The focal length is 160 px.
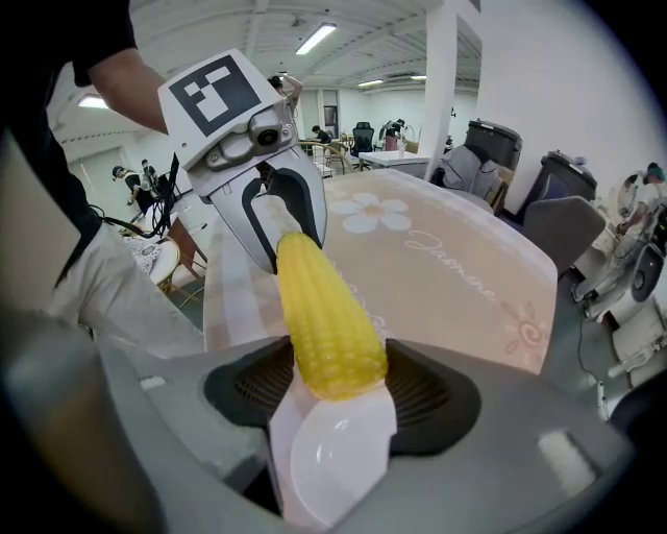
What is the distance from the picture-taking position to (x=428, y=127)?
1.264 metres

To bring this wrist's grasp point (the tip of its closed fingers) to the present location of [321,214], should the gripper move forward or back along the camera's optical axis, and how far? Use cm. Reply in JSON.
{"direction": "forward", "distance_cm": 4.8}

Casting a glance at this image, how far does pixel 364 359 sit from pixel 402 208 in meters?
0.333

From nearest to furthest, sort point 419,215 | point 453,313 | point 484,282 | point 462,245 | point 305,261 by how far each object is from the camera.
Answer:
point 305,261
point 453,313
point 484,282
point 462,245
point 419,215

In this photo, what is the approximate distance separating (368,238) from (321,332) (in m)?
0.204

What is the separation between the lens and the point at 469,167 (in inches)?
34.98

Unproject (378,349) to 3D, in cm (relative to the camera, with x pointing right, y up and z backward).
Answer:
(2.2, -4.7, -7.7)

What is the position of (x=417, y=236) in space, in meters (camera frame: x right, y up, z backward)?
(0.140, 0.046, -0.258)

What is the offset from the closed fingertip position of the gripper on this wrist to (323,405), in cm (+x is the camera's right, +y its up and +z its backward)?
(-0.6, -7.3, -0.3)

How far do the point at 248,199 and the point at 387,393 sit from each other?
0.711 ft

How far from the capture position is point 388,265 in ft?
0.713

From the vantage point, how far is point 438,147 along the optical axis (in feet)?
4.438

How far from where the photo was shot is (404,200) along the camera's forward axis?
35.1cm

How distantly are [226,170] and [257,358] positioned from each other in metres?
0.144

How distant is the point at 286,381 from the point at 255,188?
0.160 m

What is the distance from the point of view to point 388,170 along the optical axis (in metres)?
0.534

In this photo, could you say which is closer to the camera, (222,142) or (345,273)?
(222,142)

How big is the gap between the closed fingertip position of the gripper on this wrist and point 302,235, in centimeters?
9.6

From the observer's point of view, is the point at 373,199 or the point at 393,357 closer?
the point at 393,357

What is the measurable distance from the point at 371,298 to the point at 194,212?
12.995ft

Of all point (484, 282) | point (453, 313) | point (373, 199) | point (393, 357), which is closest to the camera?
point (393, 357)

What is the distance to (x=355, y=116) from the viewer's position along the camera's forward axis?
13.478 feet

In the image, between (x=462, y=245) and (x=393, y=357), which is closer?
(x=393, y=357)

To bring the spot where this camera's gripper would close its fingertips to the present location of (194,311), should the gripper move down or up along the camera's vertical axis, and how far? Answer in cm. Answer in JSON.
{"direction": "down", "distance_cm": 30.6}

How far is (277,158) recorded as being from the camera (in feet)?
0.410

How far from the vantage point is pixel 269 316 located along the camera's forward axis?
0.170m

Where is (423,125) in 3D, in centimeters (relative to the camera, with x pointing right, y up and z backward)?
(96.0, 152.7, -129.4)
